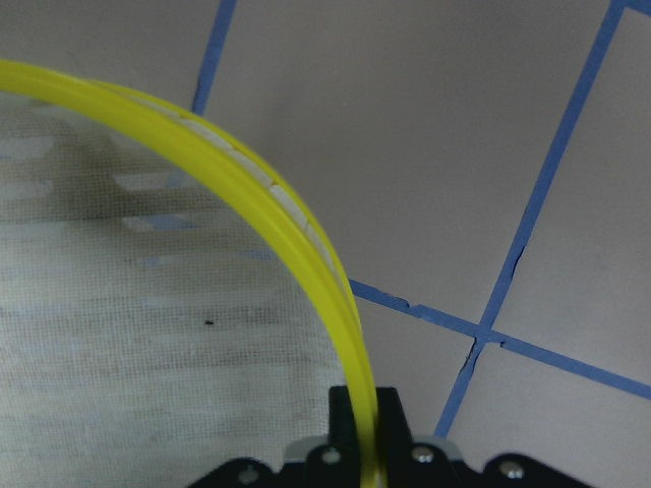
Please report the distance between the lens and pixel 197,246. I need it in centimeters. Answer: 16.2 centimeters
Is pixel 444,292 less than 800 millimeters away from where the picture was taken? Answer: yes
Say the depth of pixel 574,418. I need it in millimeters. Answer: 344 millimeters
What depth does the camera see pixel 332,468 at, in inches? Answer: 4.3 inches
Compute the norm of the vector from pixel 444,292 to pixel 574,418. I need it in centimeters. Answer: 13.8 centimeters
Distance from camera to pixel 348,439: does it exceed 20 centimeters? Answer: no
